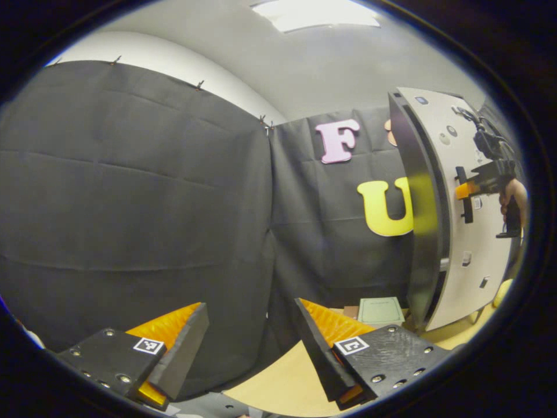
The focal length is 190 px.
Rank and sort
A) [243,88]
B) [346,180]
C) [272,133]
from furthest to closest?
[243,88] → [272,133] → [346,180]

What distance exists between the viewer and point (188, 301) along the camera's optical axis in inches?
23.49

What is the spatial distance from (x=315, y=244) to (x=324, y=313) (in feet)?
2.926

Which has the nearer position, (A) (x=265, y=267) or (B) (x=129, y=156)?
(B) (x=129, y=156)

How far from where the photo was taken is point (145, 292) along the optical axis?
46.1 centimetres

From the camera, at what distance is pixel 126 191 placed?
47.7 centimetres

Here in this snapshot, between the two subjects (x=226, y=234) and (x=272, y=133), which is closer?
(x=226, y=234)

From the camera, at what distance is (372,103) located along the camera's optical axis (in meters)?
2.076

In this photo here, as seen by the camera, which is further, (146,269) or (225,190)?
(225,190)

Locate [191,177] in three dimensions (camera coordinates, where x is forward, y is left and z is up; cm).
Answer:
(73.5, 37.4, 16.0)

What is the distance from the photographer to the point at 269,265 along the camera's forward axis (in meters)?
1.043

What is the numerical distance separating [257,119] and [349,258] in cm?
128.9

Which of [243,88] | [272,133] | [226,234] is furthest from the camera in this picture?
[243,88]

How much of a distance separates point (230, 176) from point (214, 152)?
166 mm

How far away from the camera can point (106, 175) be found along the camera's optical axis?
16.26 inches

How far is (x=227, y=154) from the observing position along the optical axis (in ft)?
3.136

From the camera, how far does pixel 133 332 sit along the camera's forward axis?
6.3 centimetres

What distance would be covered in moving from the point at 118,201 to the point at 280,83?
2521 millimetres

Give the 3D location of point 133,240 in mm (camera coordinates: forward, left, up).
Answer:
(475, 479, -122)

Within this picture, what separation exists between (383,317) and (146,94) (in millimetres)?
1474

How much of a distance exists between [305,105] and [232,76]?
3.991ft

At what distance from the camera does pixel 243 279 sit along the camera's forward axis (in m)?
0.862

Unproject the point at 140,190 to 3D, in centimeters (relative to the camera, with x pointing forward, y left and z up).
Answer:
(52.7, 48.6, 7.8)
